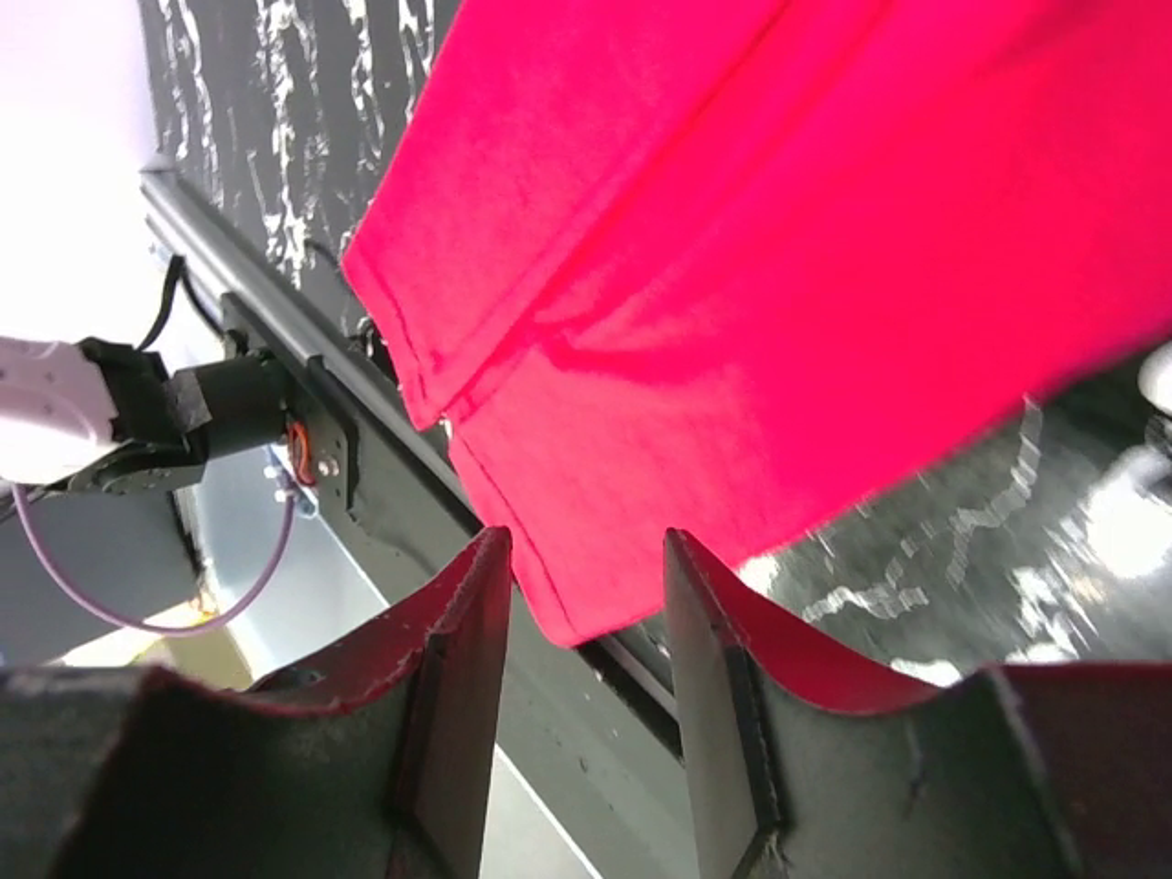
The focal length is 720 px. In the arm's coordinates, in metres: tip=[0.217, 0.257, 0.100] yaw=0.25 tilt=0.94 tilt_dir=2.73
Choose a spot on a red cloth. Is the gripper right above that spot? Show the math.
Red cloth: pixel (709, 266)
Where the gripper would land: (808, 444)
Gap right in the picture ≈ -0.037 m
Gap up in the picture ≈ 0.047 m
Picture right, in the arm's axes = (cos(yaw), sin(yaw)) = (cos(0.25), sin(0.25)) = (0.969, 0.247)
Picture up, in the arm's axes = (-sin(yaw), cos(yaw)) = (-0.247, 0.969)
Move = gap right × picture right + gap up × picture up = -0.037 × (0.969, 0.247) + 0.047 × (-0.247, 0.969) = (-0.047, 0.036) m
Goal = tip + move = (0.217, 0.257) + (-0.047, 0.036) = (0.170, 0.293) m
Length of the move = √((-0.047)² + 0.036²) = 0.059 m
Lined up (within 0.02 m)? 0.059 ≥ 0.02, so no
